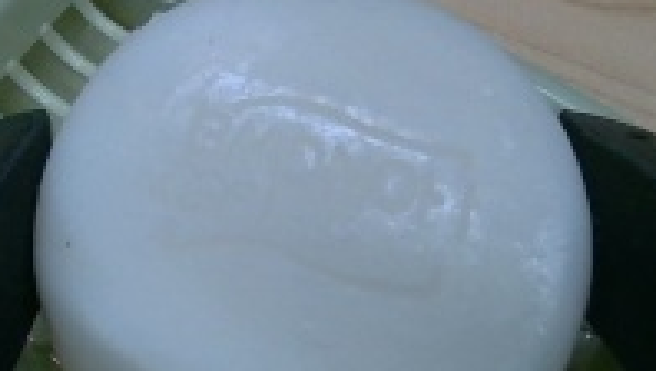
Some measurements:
real distance the spot at pixel (279, 154) to the spot at pixel (604, 167): 3.9 centimeters.
the spot at pixel (303, 306)–the spot at pixel (21, 71) distance: 7.6 centimeters.
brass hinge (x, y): Not found.
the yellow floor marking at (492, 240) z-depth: Not in the image.
camera-to-white round soap bar at (319, 233) distance: 7.3 centimeters.
